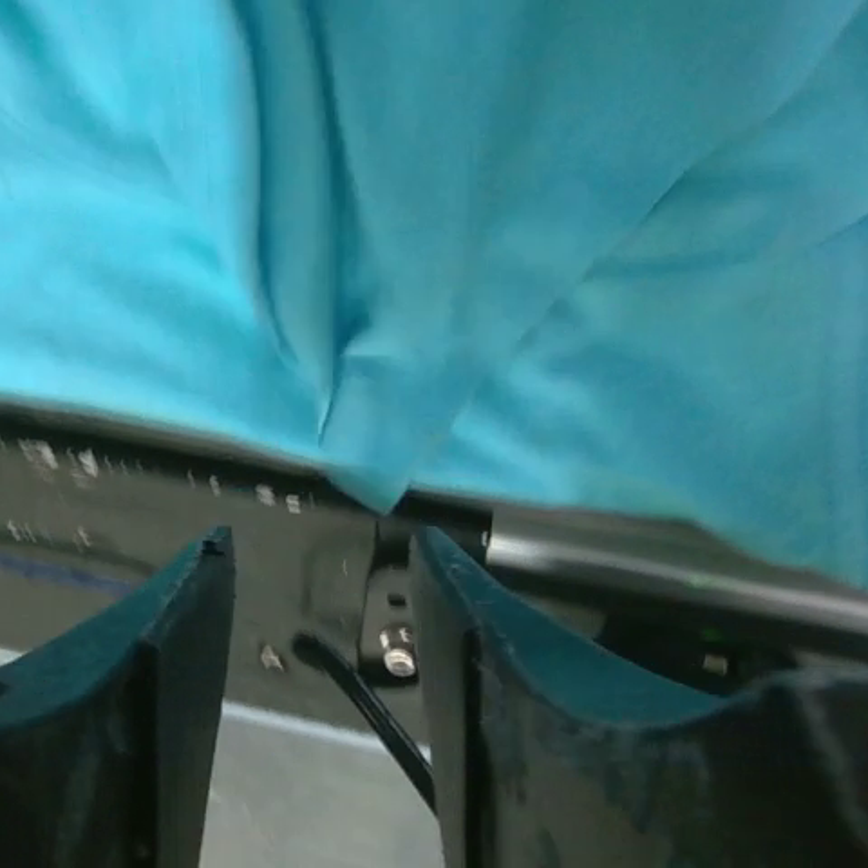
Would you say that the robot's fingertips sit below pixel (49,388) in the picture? yes
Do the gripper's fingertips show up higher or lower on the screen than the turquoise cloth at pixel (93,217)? lower
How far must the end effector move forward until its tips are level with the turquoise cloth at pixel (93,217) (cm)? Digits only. 7.7
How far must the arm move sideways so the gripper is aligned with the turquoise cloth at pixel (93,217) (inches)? left 2.1
